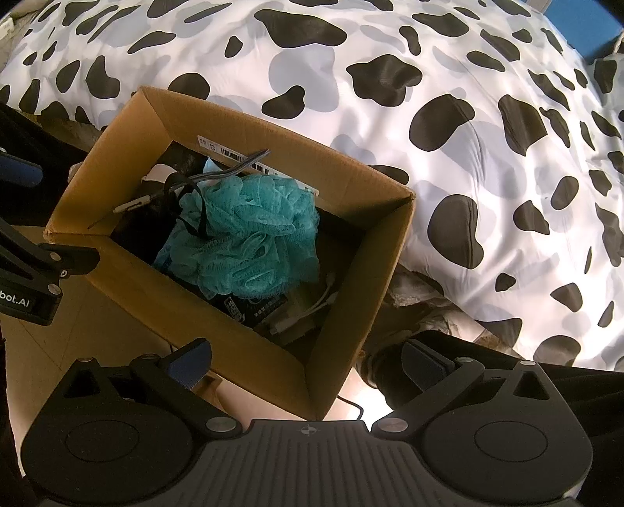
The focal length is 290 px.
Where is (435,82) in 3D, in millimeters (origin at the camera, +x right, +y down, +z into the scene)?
(125, -185, 223)

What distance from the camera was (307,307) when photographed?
0.941 ft

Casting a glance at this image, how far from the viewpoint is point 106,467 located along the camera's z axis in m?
0.036

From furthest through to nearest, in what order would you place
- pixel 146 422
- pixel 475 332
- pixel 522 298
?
pixel 475 332
pixel 522 298
pixel 146 422

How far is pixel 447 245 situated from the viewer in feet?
0.825

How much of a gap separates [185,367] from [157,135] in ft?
0.836

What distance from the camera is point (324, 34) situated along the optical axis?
23.0cm

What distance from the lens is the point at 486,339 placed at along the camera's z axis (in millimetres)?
305

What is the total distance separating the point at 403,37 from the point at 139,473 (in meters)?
0.391

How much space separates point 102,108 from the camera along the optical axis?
27.2 centimetres

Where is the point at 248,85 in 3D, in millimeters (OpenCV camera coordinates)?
(-55, -173, 228)

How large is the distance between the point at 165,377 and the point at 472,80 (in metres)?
0.358

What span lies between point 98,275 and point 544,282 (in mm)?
401

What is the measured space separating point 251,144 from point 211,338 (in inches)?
5.99

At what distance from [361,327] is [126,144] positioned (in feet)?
0.838

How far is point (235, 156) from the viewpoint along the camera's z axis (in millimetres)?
243

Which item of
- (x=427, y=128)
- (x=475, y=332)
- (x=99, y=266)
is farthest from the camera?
(x=475, y=332)

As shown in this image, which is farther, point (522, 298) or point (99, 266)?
point (522, 298)

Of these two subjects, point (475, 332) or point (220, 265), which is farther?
point (475, 332)

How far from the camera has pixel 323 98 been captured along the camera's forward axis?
0.227 m

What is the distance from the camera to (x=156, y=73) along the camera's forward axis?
22.8 centimetres

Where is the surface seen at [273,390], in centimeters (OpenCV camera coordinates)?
(-2.2, 7.6, 17.5)

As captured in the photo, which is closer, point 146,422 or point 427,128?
point 146,422
